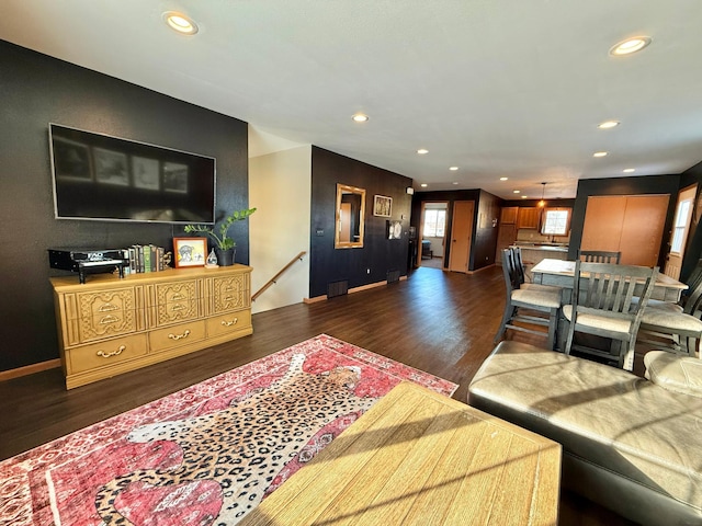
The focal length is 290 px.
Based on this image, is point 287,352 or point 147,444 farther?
point 287,352

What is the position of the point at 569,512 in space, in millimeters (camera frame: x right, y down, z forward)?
(1050, 1197, 1372)

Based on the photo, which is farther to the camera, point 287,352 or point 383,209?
point 383,209

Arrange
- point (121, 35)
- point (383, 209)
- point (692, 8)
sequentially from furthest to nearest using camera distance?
point (383, 209) > point (121, 35) > point (692, 8)

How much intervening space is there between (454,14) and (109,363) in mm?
3502

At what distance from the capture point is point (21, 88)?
2201mm

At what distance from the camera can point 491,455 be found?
3.68ft

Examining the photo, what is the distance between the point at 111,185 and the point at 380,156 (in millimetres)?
3825

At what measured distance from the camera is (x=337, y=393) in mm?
2240

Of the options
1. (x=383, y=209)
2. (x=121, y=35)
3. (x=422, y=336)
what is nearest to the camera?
(x=121, y=35)

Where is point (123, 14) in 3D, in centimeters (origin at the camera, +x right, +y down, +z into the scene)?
(-137, -150, 173)

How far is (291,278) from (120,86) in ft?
10.8

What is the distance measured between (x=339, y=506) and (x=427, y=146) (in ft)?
14.3

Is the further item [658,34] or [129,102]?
[129,102]

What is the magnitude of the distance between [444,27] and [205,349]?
131 inches

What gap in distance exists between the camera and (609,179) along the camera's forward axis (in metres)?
6.16

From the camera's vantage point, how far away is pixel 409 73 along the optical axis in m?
2.25

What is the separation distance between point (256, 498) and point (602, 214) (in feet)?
26.1

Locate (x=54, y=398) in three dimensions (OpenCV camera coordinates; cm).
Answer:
(-216, 99, 208)

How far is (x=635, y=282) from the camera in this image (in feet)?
7.34

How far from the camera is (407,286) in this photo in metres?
6.45

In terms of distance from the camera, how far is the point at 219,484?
145 cm

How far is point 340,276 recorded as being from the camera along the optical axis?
5418mm
